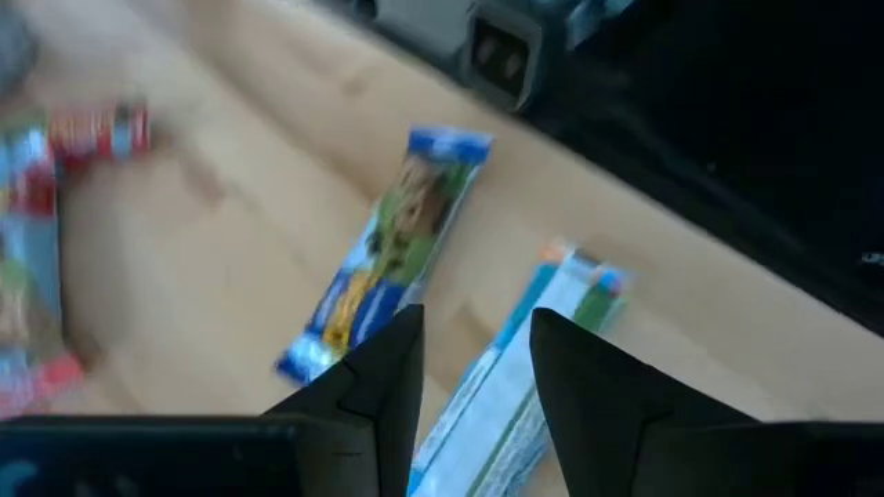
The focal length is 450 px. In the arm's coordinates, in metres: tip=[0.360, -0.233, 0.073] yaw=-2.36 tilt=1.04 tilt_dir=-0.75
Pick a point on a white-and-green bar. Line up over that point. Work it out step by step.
White-and-green bar: pixel (499, 394)
Spot straight below the gripper: (487, 404)
Error right in the picture: about 0.004 m
Error up in the picture: about 0.003 m
Picture right, in the arm's axes = (cos(yaw), sin(yaw)) = (cos(-2.36), sin(-2.36)) = (-0.710, -0.704)
Picture up, in the arm's axes = (-sin(yaw), cos(yaw)) = (0.704, -0.710)
Move = error right * picture right + error up * picture up = 0.004 * (-0.710, -0.704) + 0.003 * (0.704, -0.710) = (-0.001, -0.005) m
Target = tip + move = (0.360, -0.233) + (-0.001, -0.005) = (0.359, -0.238) m
Length of the move = sqrt((-0.001)^2 + (-0.005)^2) = 0.005 m
Already lined up (within 0.02 m)? 0.005 < 0.02, so yes
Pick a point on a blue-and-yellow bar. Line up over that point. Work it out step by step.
Blue-and-yellow bar: pixel (394, 249)
Spot straight below the gripper: (487, 404)
Error right in the picture: about -0.034 m
Error up in the picture: about 0.064 m
Picture right, in the arm's axes = (cos(yaw), sin(yaw)) = (cos(-2.36), sin(-2.36)) = (-0.710, -0.704)
Picture up, in the arm's axes = (-sin(yaw), cos(yaw)) = (0.704, -0.710)
Move = error right * picture right + error up * picture up = -0.034 * (-0.710, -0.704) + 0.064 * (0.704, -0.710) = (0.069, -0.022) m
Target = tip + move = (0.360, -0.233) + (0.069, -0.022) = (0.429, -0.255) m
Length of the move = sqrt(0.069^2 + (-0.022)^2) = 0.072 m
Already lined up (within 0.02 m)? 0.072 >= 0.02, so no
